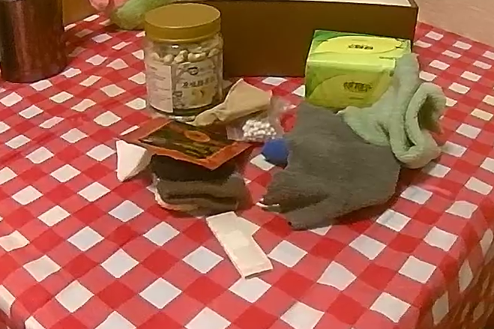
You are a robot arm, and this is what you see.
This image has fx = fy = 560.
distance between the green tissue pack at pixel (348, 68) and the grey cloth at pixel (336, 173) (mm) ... 173
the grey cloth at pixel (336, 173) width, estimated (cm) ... 11
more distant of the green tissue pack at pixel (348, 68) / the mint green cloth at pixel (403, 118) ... green tissue pack
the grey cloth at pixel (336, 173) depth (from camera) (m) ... 0.57
